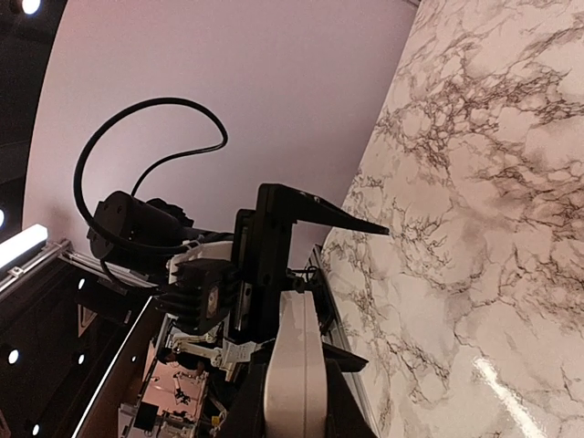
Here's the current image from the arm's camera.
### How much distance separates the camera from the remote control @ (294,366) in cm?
7.7

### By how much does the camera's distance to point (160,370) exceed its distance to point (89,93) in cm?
279.1

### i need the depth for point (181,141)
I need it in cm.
74.3

